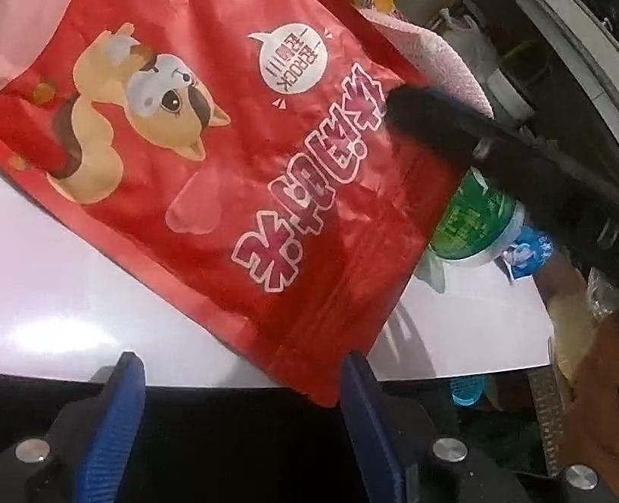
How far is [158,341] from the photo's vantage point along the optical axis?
127 millimetres

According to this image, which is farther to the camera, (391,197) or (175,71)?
(391,197)

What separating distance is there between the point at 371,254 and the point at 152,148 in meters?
0.085

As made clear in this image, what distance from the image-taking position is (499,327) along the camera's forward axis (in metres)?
0.318

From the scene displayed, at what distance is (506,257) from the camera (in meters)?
0.375

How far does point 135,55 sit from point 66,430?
11.1 centimetres

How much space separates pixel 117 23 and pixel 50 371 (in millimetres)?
106

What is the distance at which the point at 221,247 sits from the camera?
0.146 metres

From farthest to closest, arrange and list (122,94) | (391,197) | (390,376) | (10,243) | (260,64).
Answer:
(390,376), (391,197), (260,64), (122,94), (10,243)

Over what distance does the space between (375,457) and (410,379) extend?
129mm

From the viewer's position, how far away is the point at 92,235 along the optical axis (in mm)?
125

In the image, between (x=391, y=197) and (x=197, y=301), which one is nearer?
(x=197, y=301)

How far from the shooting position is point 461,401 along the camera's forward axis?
0.782 metres

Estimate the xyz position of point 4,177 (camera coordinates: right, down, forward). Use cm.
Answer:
(-8.6, -2.1, 11.1)

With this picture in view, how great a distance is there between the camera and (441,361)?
0.235 m

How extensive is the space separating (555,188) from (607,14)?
1.248 meters

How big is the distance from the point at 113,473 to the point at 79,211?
78 millimetres

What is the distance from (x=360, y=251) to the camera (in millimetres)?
167

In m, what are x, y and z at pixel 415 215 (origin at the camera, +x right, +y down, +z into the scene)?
(0.041, -0.014, 0.175)

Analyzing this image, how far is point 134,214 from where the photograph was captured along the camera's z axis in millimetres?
132

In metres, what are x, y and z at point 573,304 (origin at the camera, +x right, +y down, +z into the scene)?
(0.524, 0.102, 0.808)

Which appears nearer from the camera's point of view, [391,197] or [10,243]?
[10,243]

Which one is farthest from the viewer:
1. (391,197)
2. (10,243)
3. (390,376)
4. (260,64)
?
(390,376)
